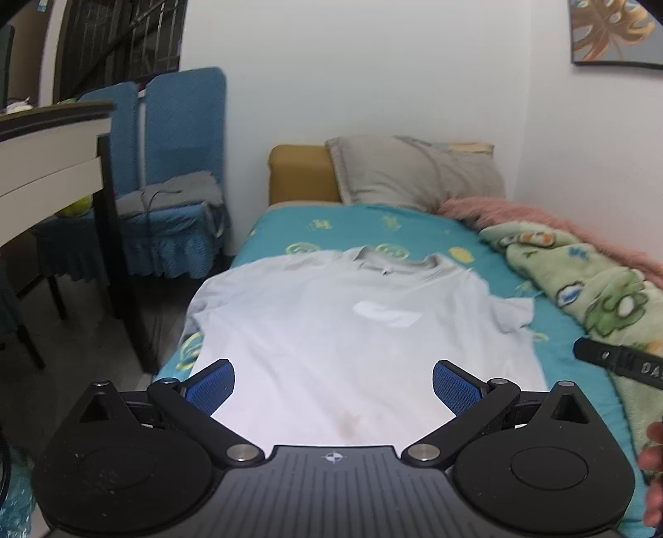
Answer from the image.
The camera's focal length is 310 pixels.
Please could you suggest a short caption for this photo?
A robot gripper faces a white shirt laid out on a bed in a bedroom.
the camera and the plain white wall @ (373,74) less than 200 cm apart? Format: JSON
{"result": true}
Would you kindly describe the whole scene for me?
A white shirt is spread out on a bed in a room with white walls, with a grey pillow at the head and blankets along the right side. Blue-covered chairs and a table stand on the left, and part of a framed picture shows at the top right. The black gripper's two fingers with blue pads reach in from the bottom.
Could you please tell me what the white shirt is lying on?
The white shirt is lying on a bed with a teal patterned sheet.
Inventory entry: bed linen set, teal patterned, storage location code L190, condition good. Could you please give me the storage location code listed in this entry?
L190
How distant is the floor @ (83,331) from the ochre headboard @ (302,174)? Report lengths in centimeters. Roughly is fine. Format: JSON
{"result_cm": 104}
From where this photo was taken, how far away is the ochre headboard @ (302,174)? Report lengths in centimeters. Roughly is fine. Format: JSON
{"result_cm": 104}
